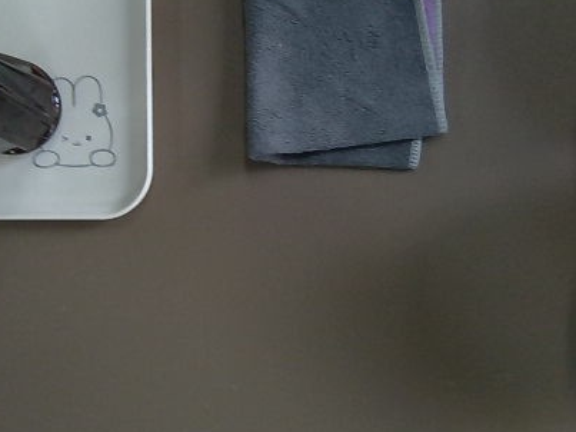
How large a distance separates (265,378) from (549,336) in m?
0.187

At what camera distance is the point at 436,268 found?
1.413 feet

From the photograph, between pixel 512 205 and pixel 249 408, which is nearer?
pixel 512 205

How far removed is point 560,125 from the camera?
1.364 ft

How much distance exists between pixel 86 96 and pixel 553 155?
0.312 metres

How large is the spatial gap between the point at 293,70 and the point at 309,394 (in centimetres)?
21.5

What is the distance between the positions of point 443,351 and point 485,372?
1.16 inches

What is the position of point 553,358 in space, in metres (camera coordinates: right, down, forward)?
(0.170, 0.091, 0.424)

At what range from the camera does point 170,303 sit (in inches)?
17.93

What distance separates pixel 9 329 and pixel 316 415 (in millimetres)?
226

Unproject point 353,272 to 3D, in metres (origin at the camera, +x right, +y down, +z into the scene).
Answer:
(0.043, 0.037, 0.438)

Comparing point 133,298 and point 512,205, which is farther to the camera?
point 133,298

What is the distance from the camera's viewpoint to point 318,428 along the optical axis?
1.465ft

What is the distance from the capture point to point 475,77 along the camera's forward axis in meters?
0.421

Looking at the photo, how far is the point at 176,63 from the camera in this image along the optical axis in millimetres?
446

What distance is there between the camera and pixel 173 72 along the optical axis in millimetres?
446

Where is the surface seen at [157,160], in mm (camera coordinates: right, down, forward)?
(-89, -38, 450)

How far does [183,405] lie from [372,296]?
0.151m

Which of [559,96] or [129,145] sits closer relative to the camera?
[559,96]

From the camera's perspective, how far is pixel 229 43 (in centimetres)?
44.1

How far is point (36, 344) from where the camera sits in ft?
1.542
